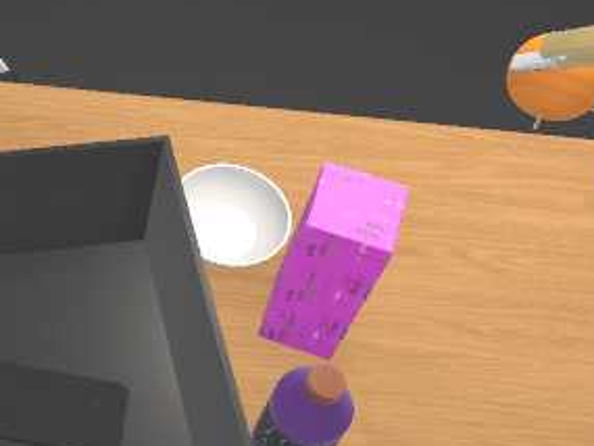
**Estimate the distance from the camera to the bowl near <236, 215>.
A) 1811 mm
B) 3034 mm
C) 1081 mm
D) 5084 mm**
C)

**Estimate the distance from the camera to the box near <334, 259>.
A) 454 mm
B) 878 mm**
B)

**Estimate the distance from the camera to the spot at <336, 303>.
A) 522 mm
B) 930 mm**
B)

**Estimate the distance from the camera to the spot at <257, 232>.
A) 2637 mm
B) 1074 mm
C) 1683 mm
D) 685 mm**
B)

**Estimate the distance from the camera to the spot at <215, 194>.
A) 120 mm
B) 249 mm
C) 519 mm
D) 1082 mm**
D)

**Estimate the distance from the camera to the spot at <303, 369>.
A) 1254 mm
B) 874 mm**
B)

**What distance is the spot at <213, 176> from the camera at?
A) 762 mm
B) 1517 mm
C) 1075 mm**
C)

